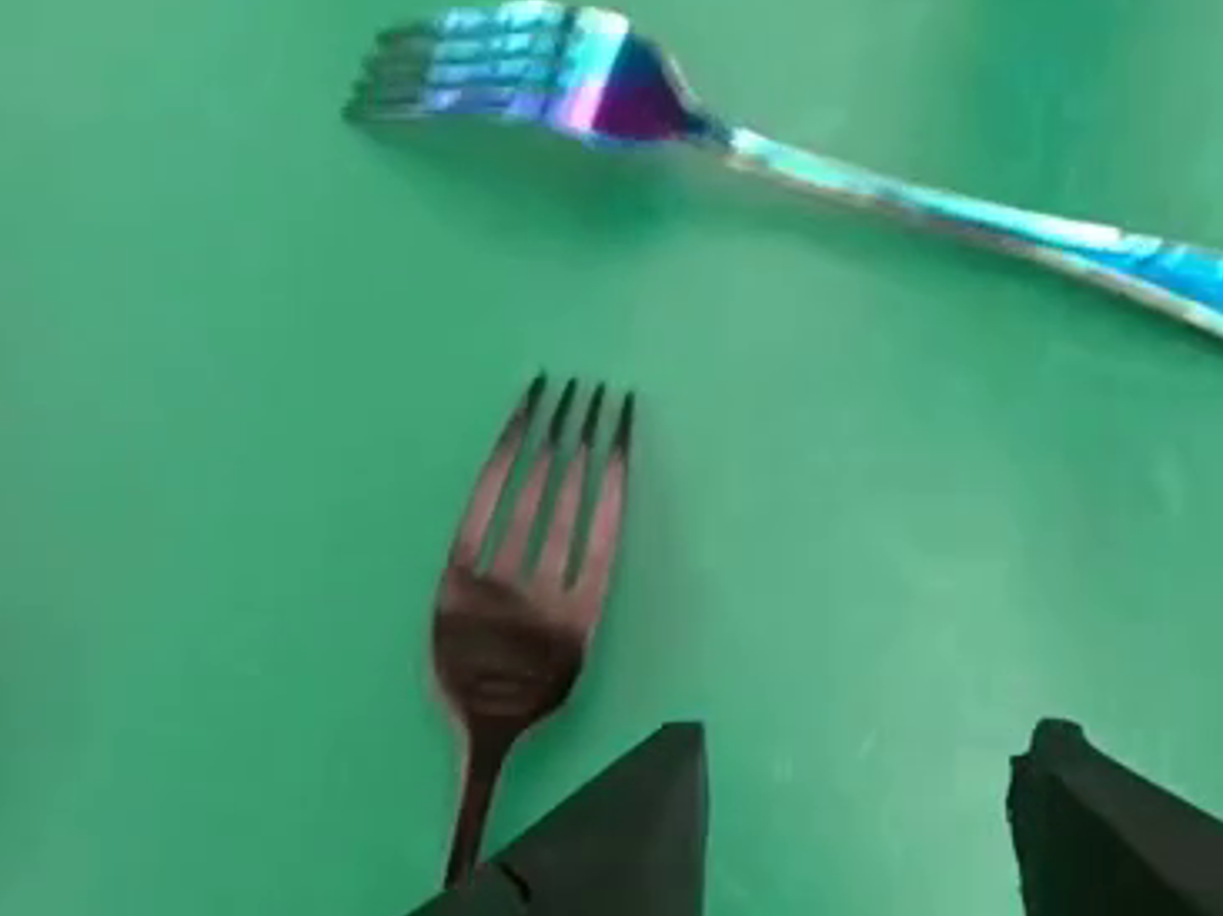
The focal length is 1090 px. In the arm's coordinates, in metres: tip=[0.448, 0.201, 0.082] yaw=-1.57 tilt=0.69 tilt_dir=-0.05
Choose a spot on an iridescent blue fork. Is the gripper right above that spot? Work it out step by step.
Iridescent blue fork: pixel (522, 61)
Spot straight below the gripper: (798, 844)
Gap right in the picture ≈ -0.053 m
Gap up in the picture ≈ 0.142 m
Picture right, in the arm's axes = (cos(yaw), sin(yaw)) = (cos(-1.57), sin(-1.57)) = (0.001, -1.000)
Picture up, in the arm's axes = (-sin(yaw), cos(yaw)) = (1.000, 0.001)
Move = gap right × picture right + gap up × picture up = -0.053 × (0.001, -1.000) + 0.142 × (1.000, 0.001) = (0.142, 0.053) m
New position = tip + move = (0.448, 0.201) + (0.142, 0.053) = (0.590, 0.254) m
Distance to move = √(0.142² + 0.053²) = 0.152 m
Lined up (within 0.02 m)? 0.152 ≥ 0.02, so no
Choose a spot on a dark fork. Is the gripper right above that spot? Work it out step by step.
Dark fork: pixel (516, 616)
Spot straight below the gripper: (798, 844)
Gap right in the picture ≈ -0.047 m
Gap up in the picture ≈ 0.035 m
Picture right, in the arm's axes = (cos(yaw), sin(yaw)) = (cos(-1.57), sin(-1.57)) = (0.001, -1.000)
Picture up, in the arm's axes = (-sin(yaw), cos(yaw)) = (1.000, 0.001)
Move = gap right × picture right + gap up × picture up = -0.047 × (0.001, -1.000) + 0.035 × (1.000, 0.001) = (0.035, 0.047) m
New position = tip + move = (0.448, 0.201) + (0.035, 0.047) = (0.483, 0.248) m
Distance to move = √(0.035² + 0.047²) = 0.059 m
Lined up (within 0.02 m)? 0.059 ≥ 0.02, so no
